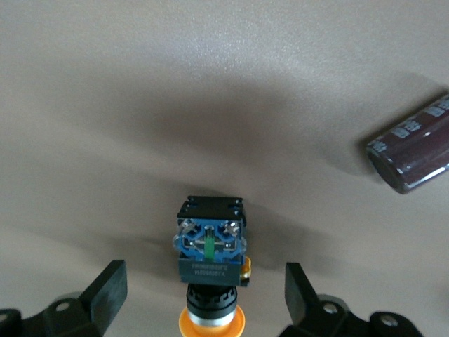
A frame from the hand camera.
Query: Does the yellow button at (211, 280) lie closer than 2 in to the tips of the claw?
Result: Yes
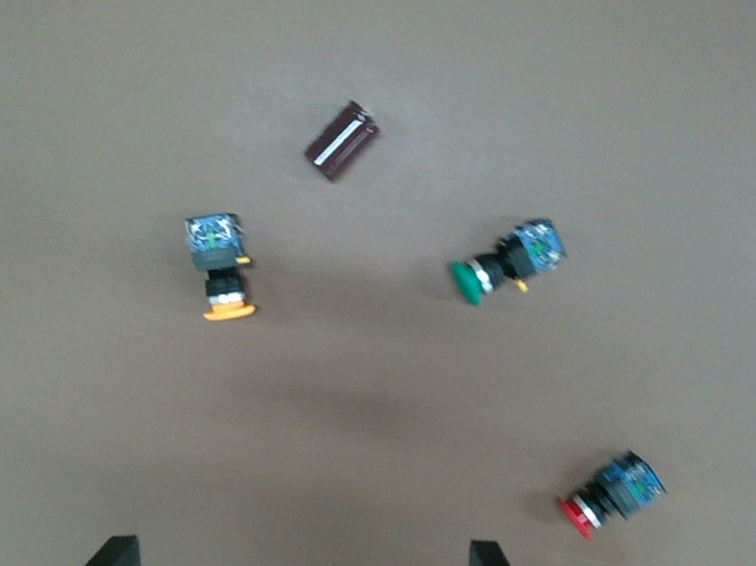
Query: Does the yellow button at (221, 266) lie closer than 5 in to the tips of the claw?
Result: No
